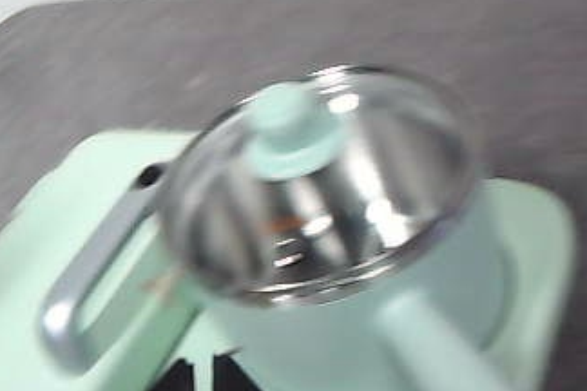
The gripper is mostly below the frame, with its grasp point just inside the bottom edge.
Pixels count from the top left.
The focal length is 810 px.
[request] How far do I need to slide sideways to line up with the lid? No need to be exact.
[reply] 6 cm right
